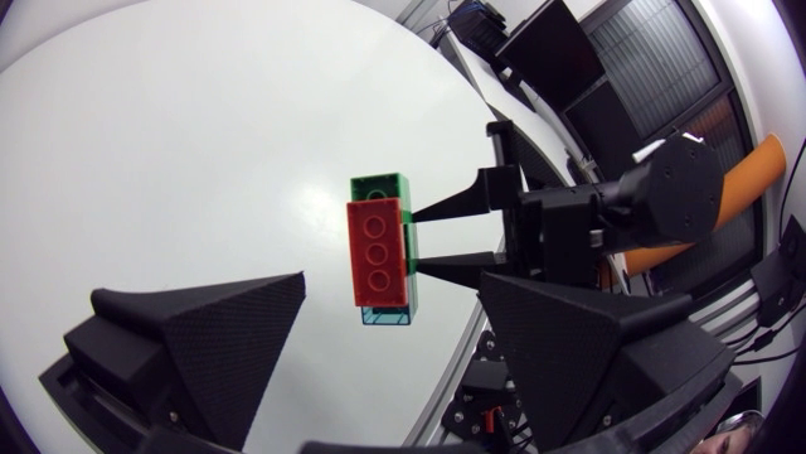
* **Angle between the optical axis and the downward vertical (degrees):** 45 deg
